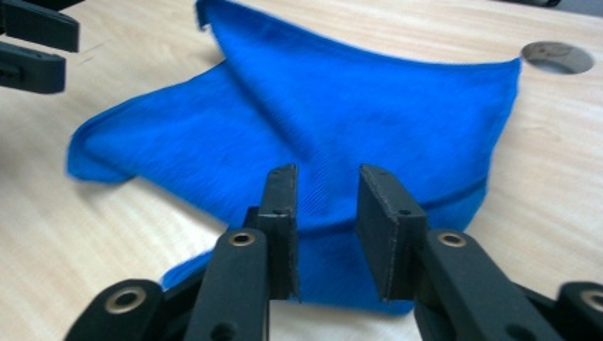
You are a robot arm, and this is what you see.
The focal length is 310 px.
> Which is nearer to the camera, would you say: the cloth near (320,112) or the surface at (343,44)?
The cloth near (320,112)
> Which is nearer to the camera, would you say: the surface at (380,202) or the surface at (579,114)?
The surface at (380,202)
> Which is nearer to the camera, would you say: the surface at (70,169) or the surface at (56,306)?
The surface at (56,306)
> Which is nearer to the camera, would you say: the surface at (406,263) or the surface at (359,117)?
The surface at (406,263)
